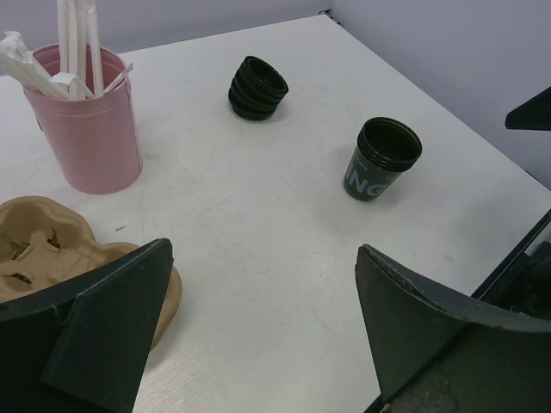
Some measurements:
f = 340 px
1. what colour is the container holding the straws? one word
Pink
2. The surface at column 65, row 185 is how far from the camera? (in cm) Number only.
45.5
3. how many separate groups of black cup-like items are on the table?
There are two separate groups.
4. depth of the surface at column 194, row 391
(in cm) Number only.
35.1
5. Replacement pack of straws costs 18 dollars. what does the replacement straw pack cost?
18 dollars
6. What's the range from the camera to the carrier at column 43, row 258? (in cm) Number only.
36.4
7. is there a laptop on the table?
No, no laptop there.
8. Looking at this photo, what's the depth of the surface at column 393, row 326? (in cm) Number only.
10.1
